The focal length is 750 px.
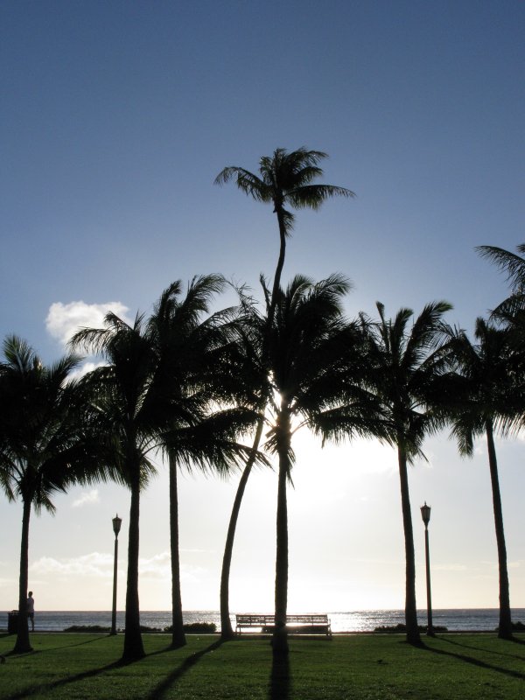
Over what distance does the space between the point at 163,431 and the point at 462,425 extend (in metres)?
10.6

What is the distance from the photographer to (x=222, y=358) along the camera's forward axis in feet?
70.2

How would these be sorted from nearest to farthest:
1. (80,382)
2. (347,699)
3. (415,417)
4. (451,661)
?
1. (347,699)
2. (451,661)
3. (80,382)
4. (415,417)

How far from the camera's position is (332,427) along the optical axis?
20.7m

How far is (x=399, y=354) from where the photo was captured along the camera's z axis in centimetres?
2570

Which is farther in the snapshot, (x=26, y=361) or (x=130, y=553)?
(x=26, y=361)

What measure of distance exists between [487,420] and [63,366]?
46.0 ft

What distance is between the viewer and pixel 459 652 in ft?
66.4

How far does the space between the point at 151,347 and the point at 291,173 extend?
969cm

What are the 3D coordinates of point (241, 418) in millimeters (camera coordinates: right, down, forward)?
(-596, 1908, 20781)

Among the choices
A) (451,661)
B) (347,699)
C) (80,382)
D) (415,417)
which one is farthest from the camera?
(415,417)

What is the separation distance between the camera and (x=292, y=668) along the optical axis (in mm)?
15883

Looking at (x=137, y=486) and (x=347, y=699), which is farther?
(x=137, y=486)

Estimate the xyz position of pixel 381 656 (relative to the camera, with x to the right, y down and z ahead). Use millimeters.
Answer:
(2976, 7643, 18641)

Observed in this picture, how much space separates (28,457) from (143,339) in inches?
245

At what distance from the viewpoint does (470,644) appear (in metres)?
23.0

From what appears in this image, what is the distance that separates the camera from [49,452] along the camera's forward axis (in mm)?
22984

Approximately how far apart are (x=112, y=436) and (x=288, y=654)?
7.22 m

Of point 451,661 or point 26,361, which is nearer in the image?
point 451,661

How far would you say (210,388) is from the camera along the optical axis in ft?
70.4

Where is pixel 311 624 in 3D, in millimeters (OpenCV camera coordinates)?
(1732, 9609, 26203)

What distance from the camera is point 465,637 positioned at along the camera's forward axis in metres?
26.8

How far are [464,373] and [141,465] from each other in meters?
11.6
